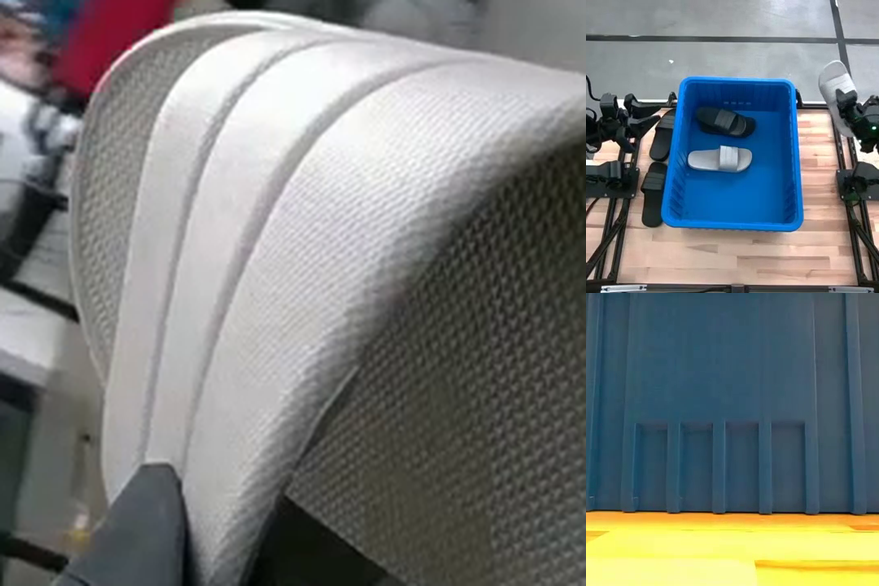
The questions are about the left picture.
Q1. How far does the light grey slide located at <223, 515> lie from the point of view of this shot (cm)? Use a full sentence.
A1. The light grey slide located at <223, 515> lies at roughly 8.2 centimeters from the camera.

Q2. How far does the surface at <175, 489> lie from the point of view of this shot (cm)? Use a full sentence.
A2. The surface at <175, 489> lies at roughly 9.4 centimeters from the camera.

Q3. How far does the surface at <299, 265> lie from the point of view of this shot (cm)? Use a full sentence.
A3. The surface at <299, 265> lies at roughly 8.4 centimeters from the camera.

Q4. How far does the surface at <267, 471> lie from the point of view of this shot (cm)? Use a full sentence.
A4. The surface at <267, 471> lies at roughly 7.9 centimeters from the camera.

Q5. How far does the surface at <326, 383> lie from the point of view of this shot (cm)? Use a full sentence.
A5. The surface at <326, 383> lies at roughly 7.7 centimeters from the camera.

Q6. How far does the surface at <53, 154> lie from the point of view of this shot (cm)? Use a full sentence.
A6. The surface at <53, 154> lies at roughly 307.3 centimeters from the camera.

